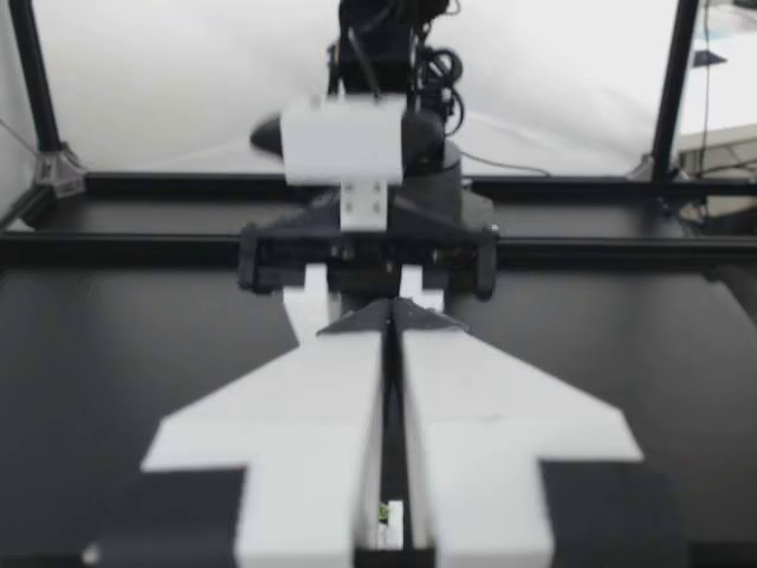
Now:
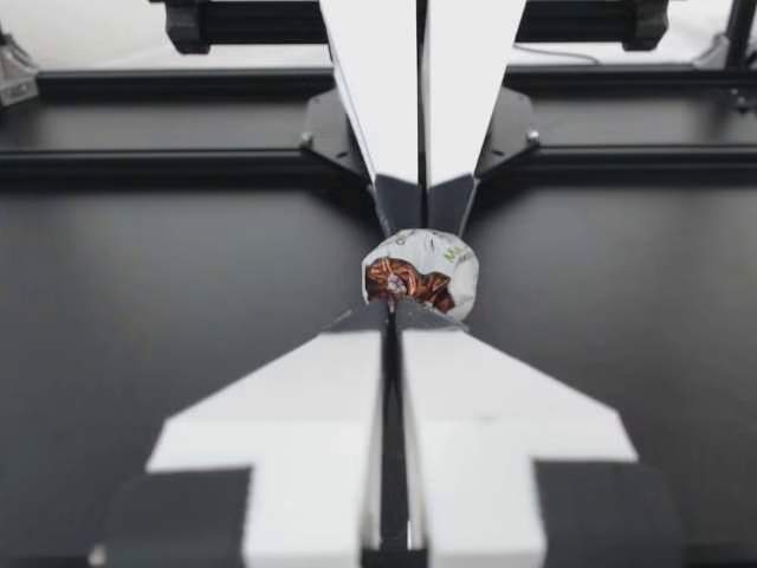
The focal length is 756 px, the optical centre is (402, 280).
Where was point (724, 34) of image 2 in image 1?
[650, 155]
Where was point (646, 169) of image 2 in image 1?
[584, 257]
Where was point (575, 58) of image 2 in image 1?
[530, 171]
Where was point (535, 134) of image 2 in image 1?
[496, 227]
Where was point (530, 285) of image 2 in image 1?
[487, 341]
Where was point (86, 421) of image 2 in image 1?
[139, 433]
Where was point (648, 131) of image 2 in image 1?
[588, 229]
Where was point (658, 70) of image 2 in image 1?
[598, 181]
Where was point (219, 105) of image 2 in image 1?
[237, 202]
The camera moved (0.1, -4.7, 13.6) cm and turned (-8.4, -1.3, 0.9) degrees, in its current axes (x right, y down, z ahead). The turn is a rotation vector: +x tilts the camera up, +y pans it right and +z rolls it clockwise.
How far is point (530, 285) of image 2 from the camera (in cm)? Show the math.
Same point in image 1: (487, 341)
Lens distortion: small
Corrected for the turn = (487, 341) rotated by (8.4, 1.3, -0.9) degrees = (504, 228)
Disparity in y = 228 - 285 = -57 px
Pixels from centre = 228 - 280 = -52 px
Depth = (focal length * move down - pixels from centre * move ahead) / disparity = (756 * (-4.7) - (-52) * 13.6) / (-57) = (-3553.2 - (-707.2)) / (-57) = -2846 / (-57) = 49.9 cm
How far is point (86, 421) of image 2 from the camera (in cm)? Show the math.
Same point in image 1: (139, 433)
Lens distortion: small
Corrected for the turn = (139, 433) rotated by (8.4, 1.3, -0.9) degrees = (164, 323)
Disparity in y = 323 - 421 = -98 px
Pixels from centre = 323 - 280 = 43 px
Depth = (focal length * move down - pixels from centre * move ahead) / disparity = (756 * (-4.7) - 43 * 13.6) / (-98) = (-3553.2 - 584.8) / (-98) = -4138 / (-98) = 42.2 cm
